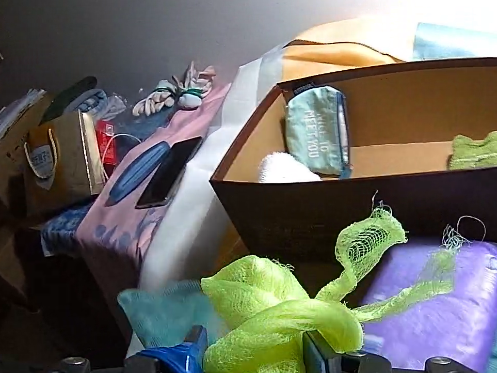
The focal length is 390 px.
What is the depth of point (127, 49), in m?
0.915
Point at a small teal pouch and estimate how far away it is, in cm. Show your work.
Position in the image: (312, 135)
Endpoints: (285, 136), (348, 130)
Apparent size = √((348 - 285)² + (136 - 130)²) = 63 px
True size ≈ 7.9 cm
Depth = focal length × true size / apparent size = 390 × 7.9 / 63 = 48.9 cm
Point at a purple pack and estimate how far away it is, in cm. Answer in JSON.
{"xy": [444, 315], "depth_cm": 21.7}
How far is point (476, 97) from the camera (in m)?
0.376
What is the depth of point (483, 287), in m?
0.218
